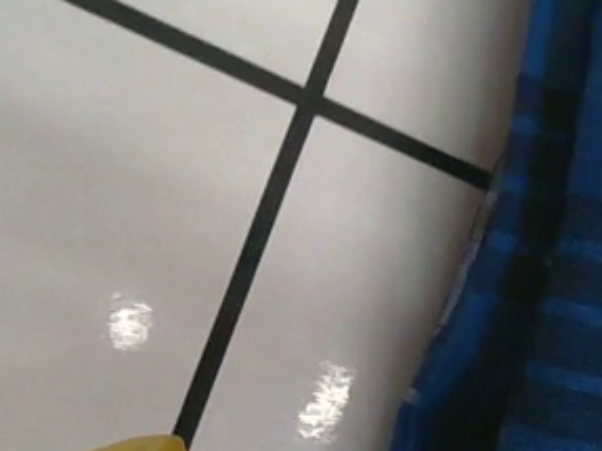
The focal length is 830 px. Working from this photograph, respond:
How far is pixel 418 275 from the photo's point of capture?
16.4cm

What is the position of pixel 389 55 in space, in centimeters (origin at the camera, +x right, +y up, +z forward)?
(1.7, 3.3, 16.1)

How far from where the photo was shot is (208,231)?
0.152 m

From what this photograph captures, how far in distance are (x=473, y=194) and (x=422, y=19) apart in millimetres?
37

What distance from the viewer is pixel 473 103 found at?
0.549 ft

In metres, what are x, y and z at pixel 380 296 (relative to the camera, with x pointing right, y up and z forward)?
(0.016, -0.014, 0.162)

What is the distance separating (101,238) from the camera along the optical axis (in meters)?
0.146

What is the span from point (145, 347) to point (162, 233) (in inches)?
0.77

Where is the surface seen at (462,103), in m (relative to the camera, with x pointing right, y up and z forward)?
(0.033, 0.025, 0.166)

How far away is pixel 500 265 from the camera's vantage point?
15.4 centimetres

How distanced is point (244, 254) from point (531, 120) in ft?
0.195

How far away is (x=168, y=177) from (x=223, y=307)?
0.025 metres

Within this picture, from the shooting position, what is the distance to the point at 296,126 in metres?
0.156

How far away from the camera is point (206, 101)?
0.496 ft

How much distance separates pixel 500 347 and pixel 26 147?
0.090 m

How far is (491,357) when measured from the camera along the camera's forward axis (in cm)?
15.5

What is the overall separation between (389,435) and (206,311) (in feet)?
0.143

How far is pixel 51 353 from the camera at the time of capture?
144 mm
